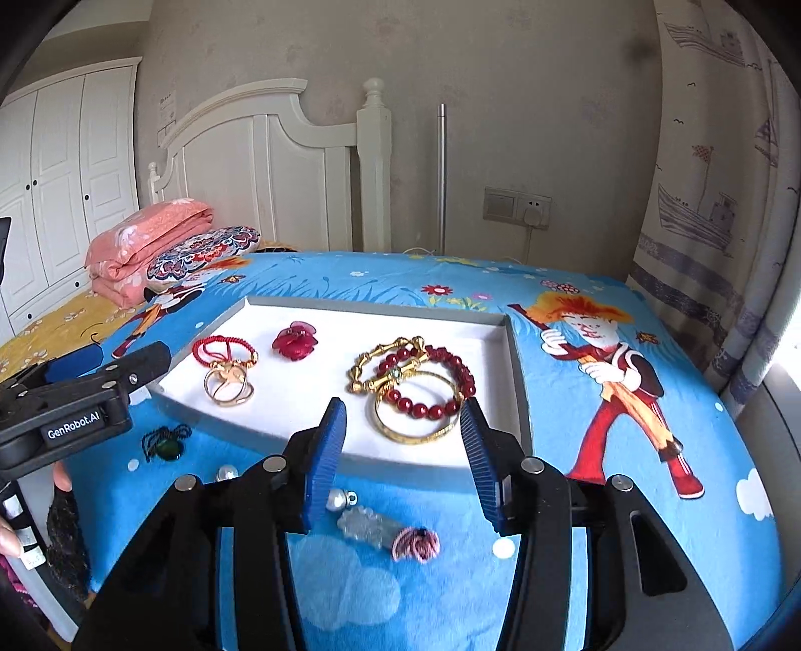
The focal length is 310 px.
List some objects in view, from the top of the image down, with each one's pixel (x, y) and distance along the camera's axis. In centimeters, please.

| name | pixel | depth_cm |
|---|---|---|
| red hair claw clip | [295, 342] | 26.5 |
| red cord bracelet | [200, 346] | 25.6 |
| gold bangle | [227, 373] | 22.9 |
| gold bracelet | [395, 375] | 22.6 |
| red bead bracelet | [465, 380] | 23.2 |
| white shallow box | [289, 397] | 23.2 |
| gold bangle | [396, 436] | 19.4 |
| dark green pendant | [167, 449] | 16.9 |

